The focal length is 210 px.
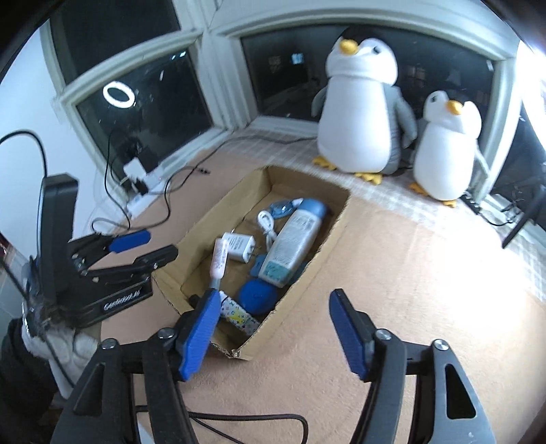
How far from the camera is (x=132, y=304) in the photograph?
0.422 feet

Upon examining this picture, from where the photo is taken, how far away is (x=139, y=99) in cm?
38.7

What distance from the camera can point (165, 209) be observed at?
0.437 m

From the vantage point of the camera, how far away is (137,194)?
1.504 ft

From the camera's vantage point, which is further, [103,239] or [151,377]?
[103,239]

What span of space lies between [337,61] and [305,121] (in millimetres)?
277

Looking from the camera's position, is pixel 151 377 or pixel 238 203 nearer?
pixel 151 377

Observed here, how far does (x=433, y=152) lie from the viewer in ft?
0.854

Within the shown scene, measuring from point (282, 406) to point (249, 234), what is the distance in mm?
257

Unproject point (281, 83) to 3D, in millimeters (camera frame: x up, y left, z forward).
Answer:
(485, -23, 536)

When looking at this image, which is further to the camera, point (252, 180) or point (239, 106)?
point (239, 106)

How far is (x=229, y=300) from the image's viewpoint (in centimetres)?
25.3

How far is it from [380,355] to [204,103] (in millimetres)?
735

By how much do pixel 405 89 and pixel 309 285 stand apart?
1.406 ft

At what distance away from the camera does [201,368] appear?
0.225 meters

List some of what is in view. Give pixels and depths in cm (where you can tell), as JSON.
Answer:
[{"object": "small patterned bottle", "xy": [239, 316], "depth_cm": 24.0}, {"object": "box", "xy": [325, 251]}]

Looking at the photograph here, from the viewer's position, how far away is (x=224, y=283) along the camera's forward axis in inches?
11.46

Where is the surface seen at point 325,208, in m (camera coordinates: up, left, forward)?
(0.044, -0.077, 0.313)
